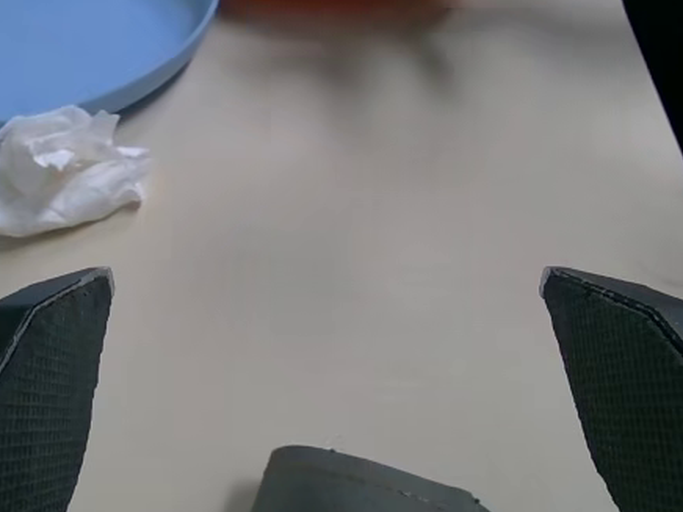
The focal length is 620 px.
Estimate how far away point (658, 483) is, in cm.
7.1
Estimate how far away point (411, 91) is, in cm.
29.7
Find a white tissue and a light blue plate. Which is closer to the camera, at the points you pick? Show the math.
White tissue: at (49, 171), depth ≈ 24.0 cm
Light blue plate: at (25, 22), depth ≈ 35.5 cm
Comparison: 24.0 < 35.5
Closer: white tissue
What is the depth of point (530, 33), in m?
0.320
